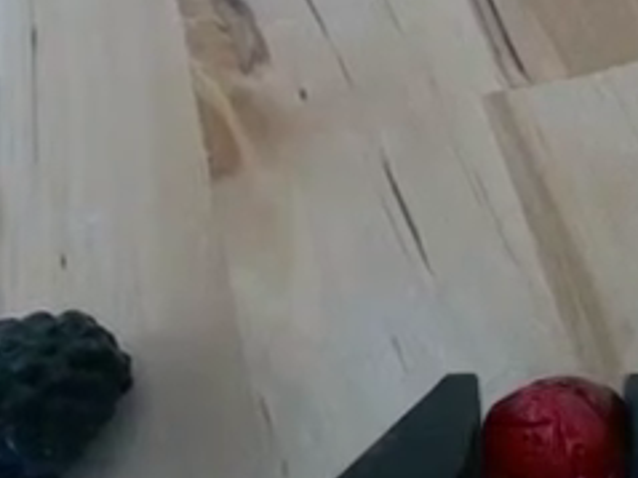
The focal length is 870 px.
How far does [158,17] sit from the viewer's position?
0.511 ft

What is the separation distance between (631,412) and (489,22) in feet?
0.249

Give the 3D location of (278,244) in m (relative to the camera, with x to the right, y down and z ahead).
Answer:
(-0.005, 0.001, 0.131)

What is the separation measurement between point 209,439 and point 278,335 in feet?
0.055

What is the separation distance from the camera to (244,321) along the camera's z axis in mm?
126

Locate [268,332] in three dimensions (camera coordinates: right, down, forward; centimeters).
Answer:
(-0.7, 1.3, 12.5)

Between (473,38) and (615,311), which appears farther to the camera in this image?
(473,38)

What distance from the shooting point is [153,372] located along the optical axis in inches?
4.91

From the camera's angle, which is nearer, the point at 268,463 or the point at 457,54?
the point at 268,463

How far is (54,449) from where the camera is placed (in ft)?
0.357

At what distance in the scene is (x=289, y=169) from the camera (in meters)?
0.137

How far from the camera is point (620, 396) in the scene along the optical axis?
105 mm

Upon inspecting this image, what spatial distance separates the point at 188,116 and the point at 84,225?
24mm

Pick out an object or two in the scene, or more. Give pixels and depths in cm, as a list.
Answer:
- dark blackberry [4, 415]: 10.5 cm
- tiny dark-red cherry [553, 452]: 9.5 cm

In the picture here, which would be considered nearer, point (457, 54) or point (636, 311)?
point (636, 311)

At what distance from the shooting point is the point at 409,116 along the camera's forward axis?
5.46 inches

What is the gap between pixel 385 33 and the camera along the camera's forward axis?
14.8 centimetres

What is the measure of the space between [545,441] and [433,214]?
44 millimetres
